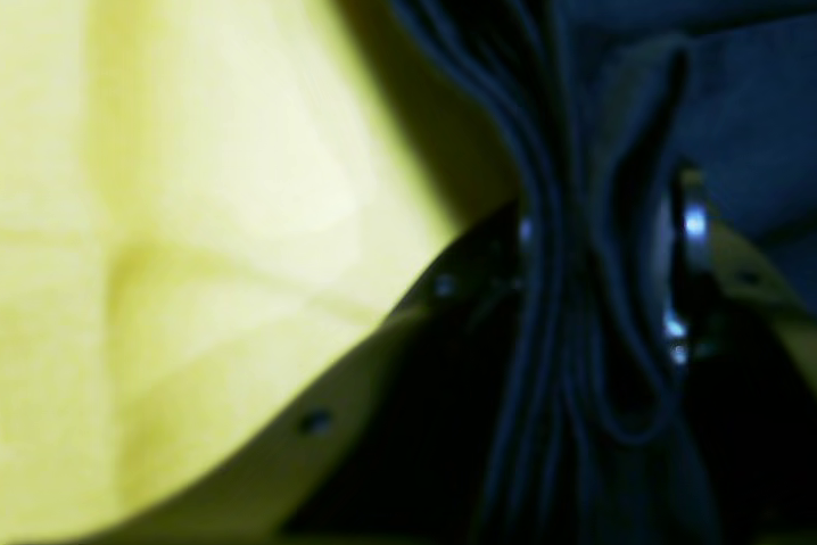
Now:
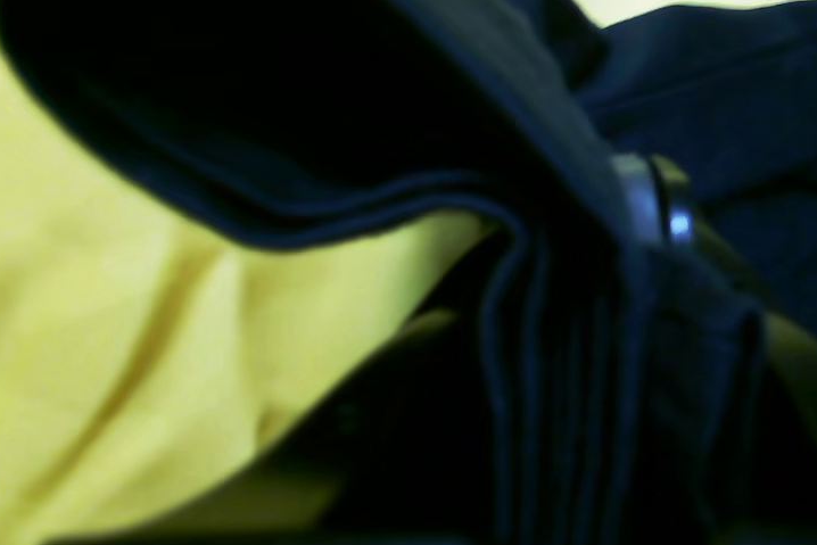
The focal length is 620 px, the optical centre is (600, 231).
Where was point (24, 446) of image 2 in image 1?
out of view
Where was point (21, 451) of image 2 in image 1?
out of view
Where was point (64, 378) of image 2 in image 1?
out of view
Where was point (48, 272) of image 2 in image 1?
out of view
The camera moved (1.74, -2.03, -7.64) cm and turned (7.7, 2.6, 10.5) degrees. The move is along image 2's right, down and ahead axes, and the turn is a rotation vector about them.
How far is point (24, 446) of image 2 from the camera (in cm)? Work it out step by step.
Same point in image 1: out of view, so can't triangulate
Estimated depth ≈ 13.3 cm
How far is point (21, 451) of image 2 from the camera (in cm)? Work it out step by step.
Same point in image 1: out of view, so can't triangulate
Estimated depth ≈ 13.3 cm
